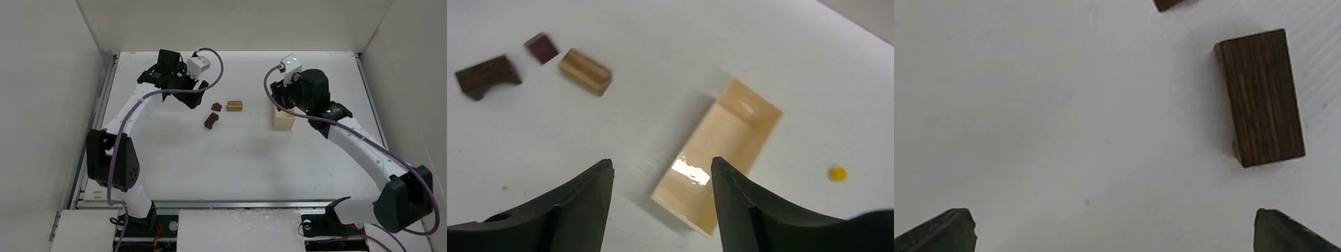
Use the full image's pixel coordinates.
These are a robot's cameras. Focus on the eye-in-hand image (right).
the dark brown block at (1261,95) maximum length ... 5.8 cm.
gripper opening for the dark brown block at (1261,95) ... 3.0 cm.
the dark brown block at (1261,95) camera distance ... 25.3 cm.
